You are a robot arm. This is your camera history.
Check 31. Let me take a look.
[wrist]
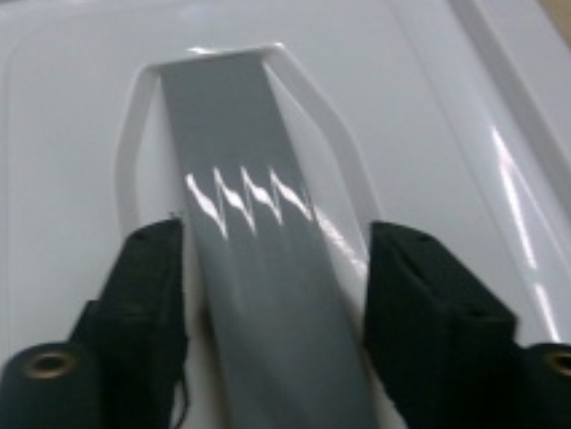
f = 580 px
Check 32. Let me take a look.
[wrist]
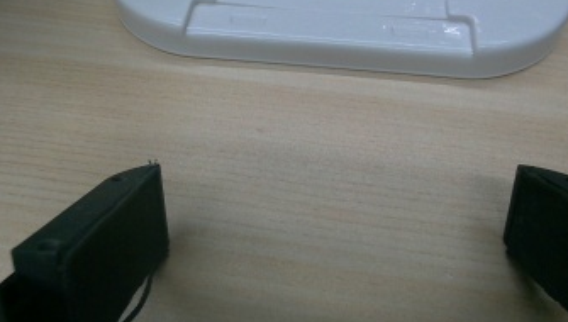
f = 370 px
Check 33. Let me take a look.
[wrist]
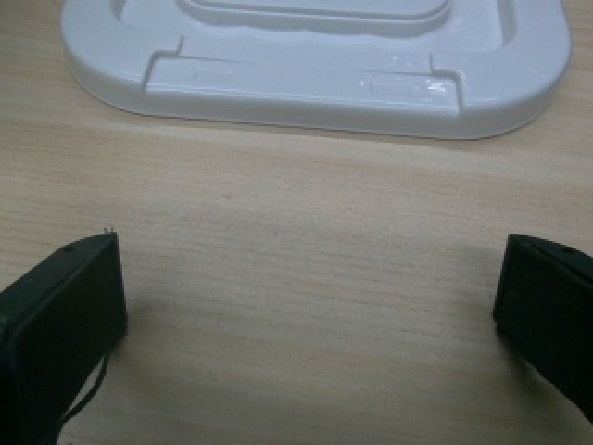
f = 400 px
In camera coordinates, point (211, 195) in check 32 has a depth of 107 millimetres.
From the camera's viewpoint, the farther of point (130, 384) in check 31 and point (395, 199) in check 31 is point (395, 199) in check 31.
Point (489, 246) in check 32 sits 96 millimetres from the camera.
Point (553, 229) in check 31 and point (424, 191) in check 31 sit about 36 millimetres from each other.
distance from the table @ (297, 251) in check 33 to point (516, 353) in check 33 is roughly 58 millimetres
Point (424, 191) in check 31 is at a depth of 175 millimetres.
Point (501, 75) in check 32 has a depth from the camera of 120 millimetres.
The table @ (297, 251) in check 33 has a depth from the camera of 108 millimetres.
